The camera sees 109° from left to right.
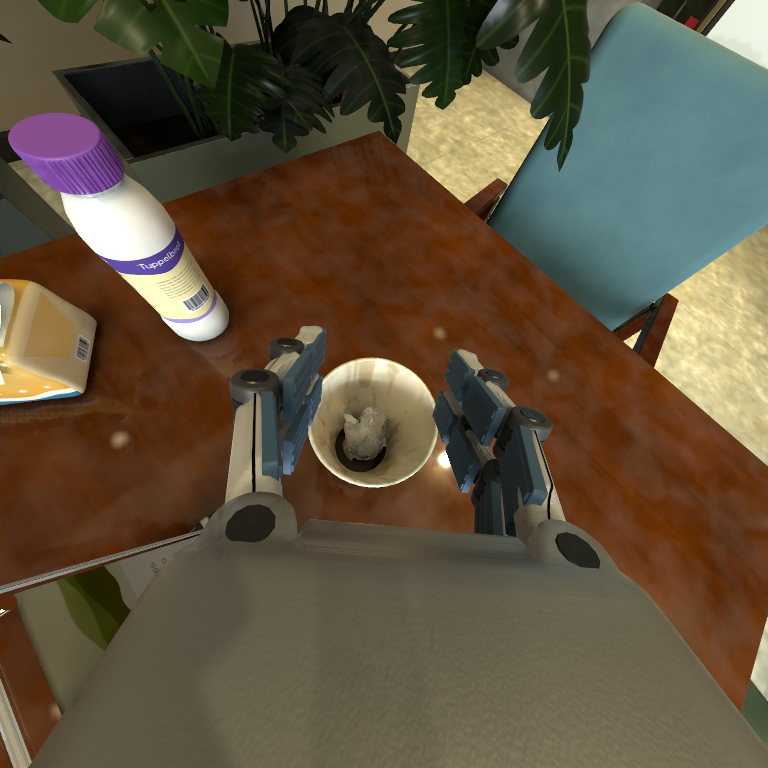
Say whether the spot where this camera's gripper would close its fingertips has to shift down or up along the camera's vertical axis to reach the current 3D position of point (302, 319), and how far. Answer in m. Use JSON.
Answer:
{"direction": "up", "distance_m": 0.086}

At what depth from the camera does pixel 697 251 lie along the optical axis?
1.840 ft

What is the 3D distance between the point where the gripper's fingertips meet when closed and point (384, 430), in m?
0.14

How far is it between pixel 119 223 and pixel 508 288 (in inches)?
17.62

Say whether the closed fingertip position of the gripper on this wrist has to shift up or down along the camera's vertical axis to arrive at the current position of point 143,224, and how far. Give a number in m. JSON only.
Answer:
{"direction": "up", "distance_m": 0.117}

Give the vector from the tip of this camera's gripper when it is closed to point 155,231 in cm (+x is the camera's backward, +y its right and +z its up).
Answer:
(-5.4, -17.1, 11.7)

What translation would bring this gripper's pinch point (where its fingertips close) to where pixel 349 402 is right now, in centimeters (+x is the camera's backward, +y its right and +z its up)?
(-11.1, -3.3, -1.4)

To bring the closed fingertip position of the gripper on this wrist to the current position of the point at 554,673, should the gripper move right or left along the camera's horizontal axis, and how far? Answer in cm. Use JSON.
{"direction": "right", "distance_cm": 2.2}

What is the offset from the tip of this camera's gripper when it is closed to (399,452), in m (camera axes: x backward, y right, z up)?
(-0.104, 0.014, -0.060)

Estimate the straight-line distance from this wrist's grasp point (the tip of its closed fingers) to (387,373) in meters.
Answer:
0.07

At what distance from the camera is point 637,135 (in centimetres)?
52.2

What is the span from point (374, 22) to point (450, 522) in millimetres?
3024

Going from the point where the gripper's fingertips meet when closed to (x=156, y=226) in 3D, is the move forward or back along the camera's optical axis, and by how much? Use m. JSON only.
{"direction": "forward", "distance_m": 0.054}

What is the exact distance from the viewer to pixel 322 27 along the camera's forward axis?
1.544 feet

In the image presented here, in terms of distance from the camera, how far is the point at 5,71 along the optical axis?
1118 mm

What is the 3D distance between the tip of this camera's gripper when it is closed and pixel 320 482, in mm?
180

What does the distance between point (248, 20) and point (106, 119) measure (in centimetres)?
154.6

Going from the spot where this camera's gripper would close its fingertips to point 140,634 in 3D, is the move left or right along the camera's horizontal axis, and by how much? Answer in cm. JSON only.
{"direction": "left", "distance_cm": 2.9}

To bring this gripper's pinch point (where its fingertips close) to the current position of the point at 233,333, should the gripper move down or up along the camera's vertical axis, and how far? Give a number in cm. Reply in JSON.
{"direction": "up", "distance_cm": 6.4}

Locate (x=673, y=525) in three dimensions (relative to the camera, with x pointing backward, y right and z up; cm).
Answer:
(-32.6, 34.6, -16.9)
